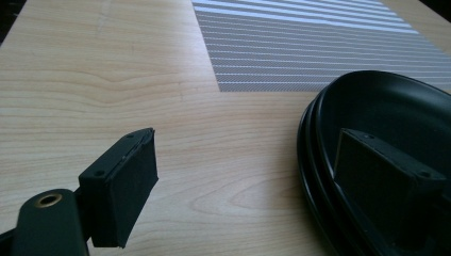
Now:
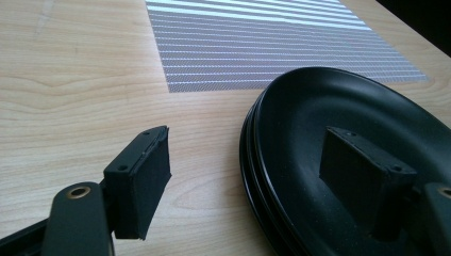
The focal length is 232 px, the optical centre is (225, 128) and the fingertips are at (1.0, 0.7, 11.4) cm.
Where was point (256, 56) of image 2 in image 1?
[301, 58]
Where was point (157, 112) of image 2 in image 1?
[210, 110]
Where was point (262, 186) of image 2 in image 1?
[327, 187]
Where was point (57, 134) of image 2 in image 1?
[120, 128]
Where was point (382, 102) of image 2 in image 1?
[442, 110]
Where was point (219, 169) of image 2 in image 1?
[273, 169]
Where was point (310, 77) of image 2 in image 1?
[365, 81]
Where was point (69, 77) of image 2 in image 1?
[128, 73]
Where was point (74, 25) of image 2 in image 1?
[130, 24]
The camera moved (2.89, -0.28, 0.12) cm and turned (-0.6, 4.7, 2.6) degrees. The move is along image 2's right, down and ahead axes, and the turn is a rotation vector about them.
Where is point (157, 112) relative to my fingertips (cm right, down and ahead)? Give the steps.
Match in image 1: (210, 110)
Lens distortion: small
With the camera's turn undone = (210, 110) rotated by (0.6, -4.7, -2.6) degrees = (190, 109)
Shift in x = 190 - 157 = 33 px
Pixels from centre = 190 - 225 = -35 px
Depth = (focal length * move right - pixels from centre * move ahead) / shift = (232 * 2.89 - (-35) * 0.12) / 33 = (670.48 - (-4.2)) / 33 = 674.68 / 33 = 20.4 cm
Right of the camera = (x - centre x) * depth / focal length = (157 - 225) * 20.4 / 232 = -6.0 cm
Down from the camera = (y - centre y) * depth / focal length = (112 - 128) * 20.4 / 232 = -1.4 cm
Offset = (right, down, depth) - fingertips = (-6.0, -1.4, 20.4) - (1.0, 0.7, 11.4) = (-7.0, -2.1, 9.0) cm
Between the fingers? no
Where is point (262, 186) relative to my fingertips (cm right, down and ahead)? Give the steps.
Match in image 1: (327, 187)
Lens distortion: small
With the camera's turn undone = (327, 187) rotated by (0.6, -4.7, -2.6) degrees = (307, 178)
Shift in x = 307 - 262 = 45 px
Pixels from centre = 307 - 225 = 82 px
Depth = (focal length * move right - pixels from centre * move ahead) / shift = (232 * 2.89 - 82 * 0.12) / 45 = (670.48 - 9.84) / 45 = 660.64 / 45 = 14.7 cm
Right of the camera = (x - centre x) * depth / focal length = (262 - 225) * 14.7 / 232 = 2.3 cm
Down from the camera = (y - centre y) * depth / focal length = (186 - 128) * 14.7 / 232 = 3.7 cm
Offset = (right, down, depth) - fingertips = (2.3, 3.7, 14.7) - (1.0, 0.7, 11.4) = (1.3, 3.0, 3.3) cm
Between the fingers? no
